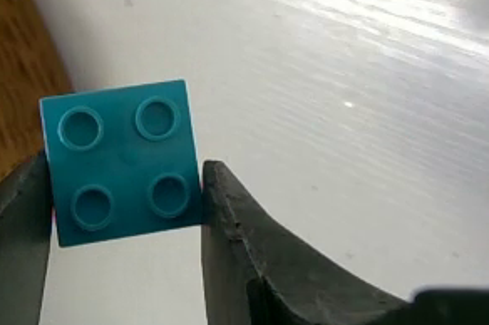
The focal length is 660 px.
[request] How wide do my fingers need to spread to hold the small teal four-stud brick at (123,165), in cm? Round it. Return JSON.
[reply] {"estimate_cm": 3}
[request] For this image, determine the depth of the small teal four-stud brick at (123,165). (Unit: cm) Round it. Return JSON.
[reply] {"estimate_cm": 14}
